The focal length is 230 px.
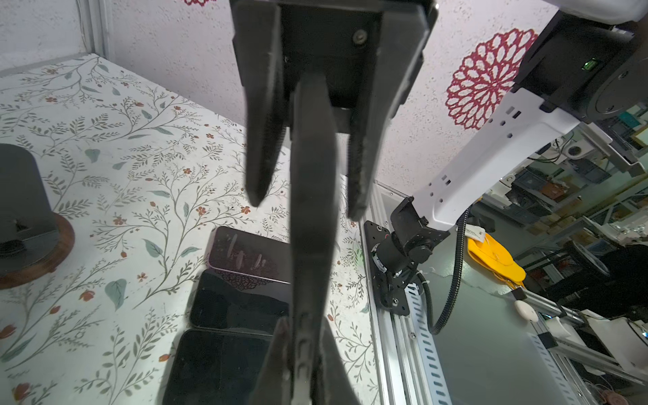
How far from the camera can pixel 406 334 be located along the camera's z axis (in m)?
0.389

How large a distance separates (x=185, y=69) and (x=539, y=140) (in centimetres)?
71.4

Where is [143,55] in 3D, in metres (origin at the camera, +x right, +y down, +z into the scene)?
(-0.408, -0.347, 0.578)

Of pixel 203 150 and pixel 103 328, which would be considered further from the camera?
pixel 203 150

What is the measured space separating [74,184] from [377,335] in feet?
1.630

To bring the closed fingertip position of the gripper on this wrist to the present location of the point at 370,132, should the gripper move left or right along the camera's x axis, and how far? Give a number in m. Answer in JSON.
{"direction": "right", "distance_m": 0.026}

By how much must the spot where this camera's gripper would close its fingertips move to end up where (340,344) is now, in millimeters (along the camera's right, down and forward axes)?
(53, 147, 238)

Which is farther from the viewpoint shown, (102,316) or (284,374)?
(102,316)

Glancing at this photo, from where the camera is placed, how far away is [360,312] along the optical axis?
1.251 ft

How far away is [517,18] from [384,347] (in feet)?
2.174

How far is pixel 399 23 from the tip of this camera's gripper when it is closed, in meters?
0.127

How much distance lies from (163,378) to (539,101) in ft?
1.595

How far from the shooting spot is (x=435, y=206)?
343mm

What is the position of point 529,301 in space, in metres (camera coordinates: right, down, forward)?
(0.601, 0.251, 0.603)

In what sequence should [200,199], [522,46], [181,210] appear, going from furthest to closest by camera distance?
[522,46] → [200,199] → [181,210]

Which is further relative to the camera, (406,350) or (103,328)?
(406,350)

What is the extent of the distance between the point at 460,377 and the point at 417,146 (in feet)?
1.675

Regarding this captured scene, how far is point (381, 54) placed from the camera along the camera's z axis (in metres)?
0.092

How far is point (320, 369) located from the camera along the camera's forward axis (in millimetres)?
66

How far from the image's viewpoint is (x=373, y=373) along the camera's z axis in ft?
1.068

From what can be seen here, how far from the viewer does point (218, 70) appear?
585 millimetres

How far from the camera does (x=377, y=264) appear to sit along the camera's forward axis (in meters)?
0.455

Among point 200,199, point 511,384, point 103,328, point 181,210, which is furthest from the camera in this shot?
point 511,384

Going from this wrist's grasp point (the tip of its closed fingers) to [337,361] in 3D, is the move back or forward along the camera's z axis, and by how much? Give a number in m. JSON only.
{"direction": "back", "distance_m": 0.027}

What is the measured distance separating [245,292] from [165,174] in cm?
24.0

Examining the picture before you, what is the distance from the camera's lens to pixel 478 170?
0.976 ft

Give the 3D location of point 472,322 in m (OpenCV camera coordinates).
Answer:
(0.358, 0.244, 0.481)
